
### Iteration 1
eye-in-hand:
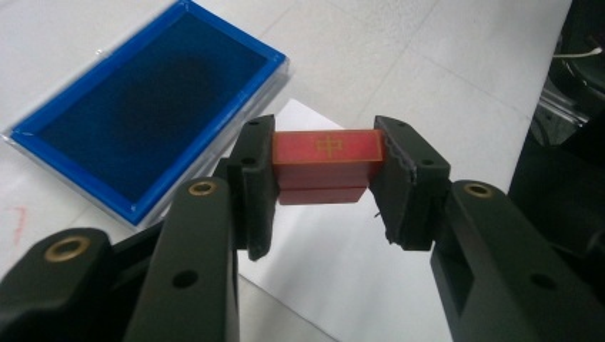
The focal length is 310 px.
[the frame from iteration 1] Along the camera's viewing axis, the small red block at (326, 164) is 80 mm out.
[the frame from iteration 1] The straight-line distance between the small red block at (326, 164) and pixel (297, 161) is 7 mm.

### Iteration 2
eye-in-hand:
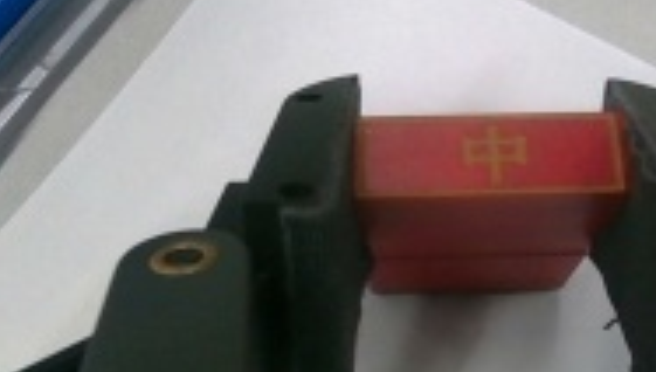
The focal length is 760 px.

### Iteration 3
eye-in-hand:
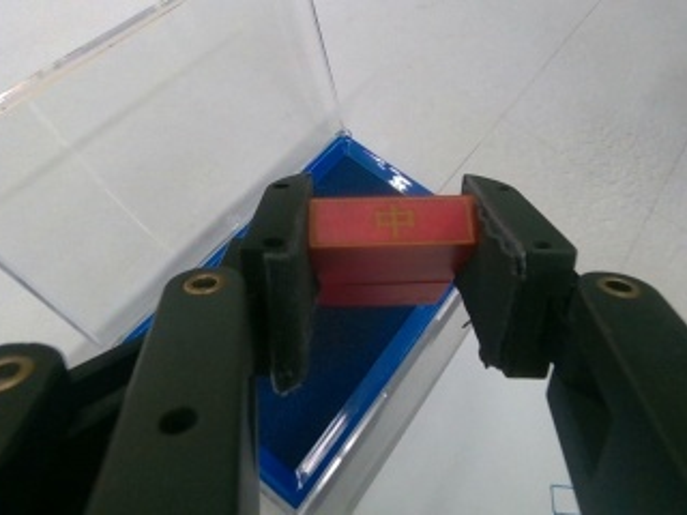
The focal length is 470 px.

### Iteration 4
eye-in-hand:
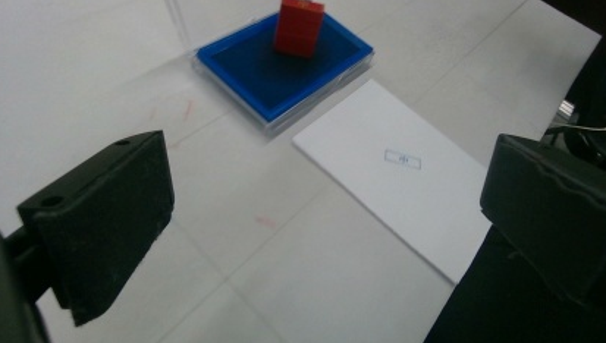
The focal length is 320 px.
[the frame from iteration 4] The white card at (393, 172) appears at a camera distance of 241 mm.
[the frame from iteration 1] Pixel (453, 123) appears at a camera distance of 215 mm.
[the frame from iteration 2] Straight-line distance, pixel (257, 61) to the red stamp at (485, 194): 76 mm.
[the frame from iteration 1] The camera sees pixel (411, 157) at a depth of 72 mm.
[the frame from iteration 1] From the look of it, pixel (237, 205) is 75 mm from the camera.
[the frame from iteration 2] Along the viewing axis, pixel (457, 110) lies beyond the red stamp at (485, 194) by 60 mm.
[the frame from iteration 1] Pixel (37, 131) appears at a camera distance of 158 mm.
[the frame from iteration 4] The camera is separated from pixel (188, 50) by 261 mm.
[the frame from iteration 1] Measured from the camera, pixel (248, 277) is 156 mm away.
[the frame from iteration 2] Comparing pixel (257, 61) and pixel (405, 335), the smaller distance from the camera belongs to pixel (405, 335).
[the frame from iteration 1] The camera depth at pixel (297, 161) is 79 mm.
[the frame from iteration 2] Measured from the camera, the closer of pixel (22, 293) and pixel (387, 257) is pixel (387, 257).
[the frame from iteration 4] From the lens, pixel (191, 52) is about 262 mm away.
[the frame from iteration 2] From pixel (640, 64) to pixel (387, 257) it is 73 mm.
